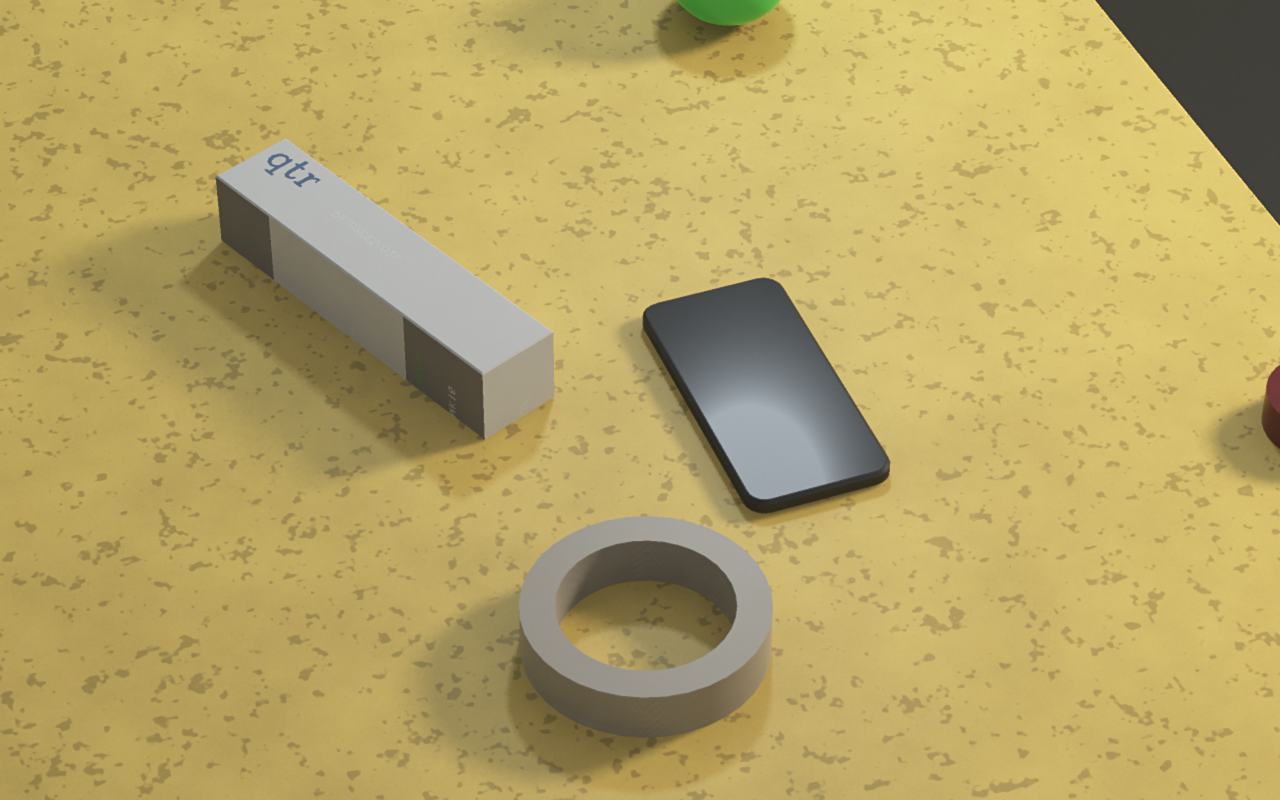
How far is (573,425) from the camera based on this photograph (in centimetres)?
172.1

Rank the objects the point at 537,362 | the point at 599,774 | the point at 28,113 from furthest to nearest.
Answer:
1. the point at 28,113
2. the point at 537,362
3. the point at 599,774

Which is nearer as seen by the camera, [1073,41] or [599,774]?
[599,774]

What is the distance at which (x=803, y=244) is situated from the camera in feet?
5.95

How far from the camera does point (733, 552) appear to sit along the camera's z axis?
162.8 centimetres

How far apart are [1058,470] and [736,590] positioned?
176 millimetres

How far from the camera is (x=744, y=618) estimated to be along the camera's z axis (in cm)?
159.9

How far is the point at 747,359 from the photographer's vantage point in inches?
68.58

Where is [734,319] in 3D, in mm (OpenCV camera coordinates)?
(43, -37, 1762)

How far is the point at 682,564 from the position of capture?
5.373ft

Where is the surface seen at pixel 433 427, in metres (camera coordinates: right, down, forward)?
(-0.092, 0.012, 1.720)

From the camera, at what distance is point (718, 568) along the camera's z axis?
5.323 feet

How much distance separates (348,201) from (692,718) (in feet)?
1.09

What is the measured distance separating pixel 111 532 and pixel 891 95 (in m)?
0.47

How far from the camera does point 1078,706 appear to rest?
5.234 feet

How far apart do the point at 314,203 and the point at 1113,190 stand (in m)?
0.38

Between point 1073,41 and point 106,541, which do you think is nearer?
point 106,541
